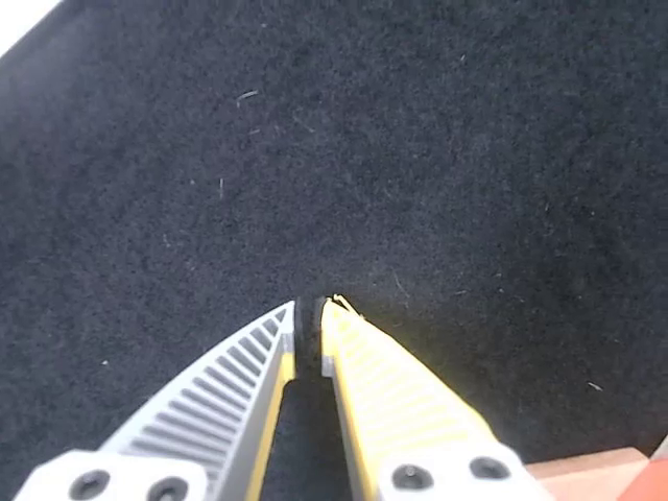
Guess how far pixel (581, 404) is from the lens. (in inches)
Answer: Around 5.6 in.
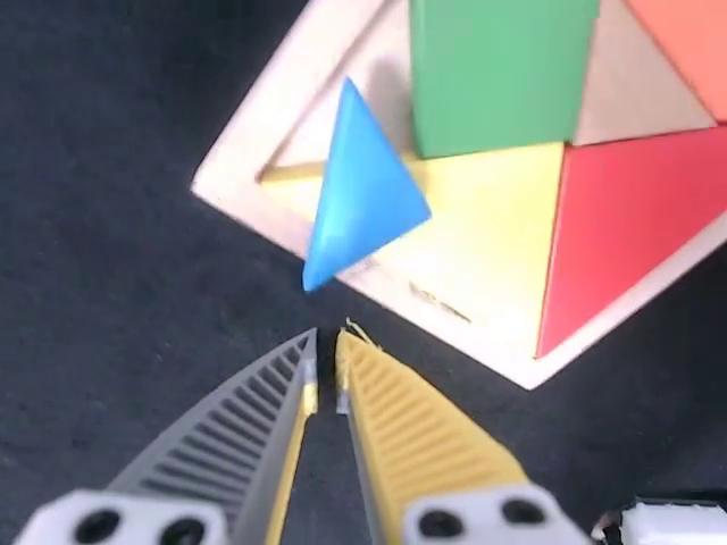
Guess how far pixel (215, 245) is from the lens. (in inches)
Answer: Around 5.1 in.
